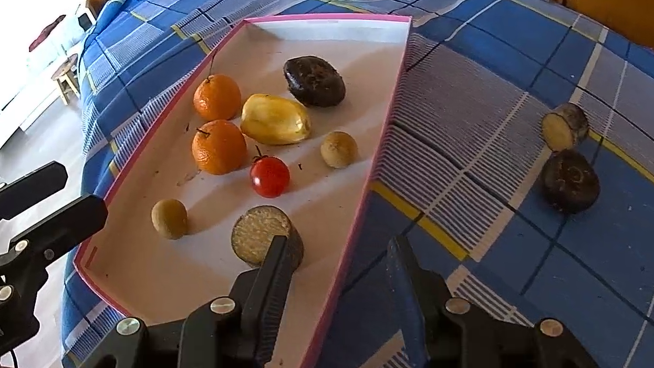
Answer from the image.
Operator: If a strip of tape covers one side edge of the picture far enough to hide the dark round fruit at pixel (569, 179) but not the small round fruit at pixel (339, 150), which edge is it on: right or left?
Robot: Right.
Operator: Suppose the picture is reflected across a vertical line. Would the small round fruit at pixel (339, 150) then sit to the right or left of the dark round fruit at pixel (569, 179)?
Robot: Right.
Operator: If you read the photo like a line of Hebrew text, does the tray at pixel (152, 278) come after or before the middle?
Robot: After.
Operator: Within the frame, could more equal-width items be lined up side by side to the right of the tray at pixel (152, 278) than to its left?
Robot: Yes.
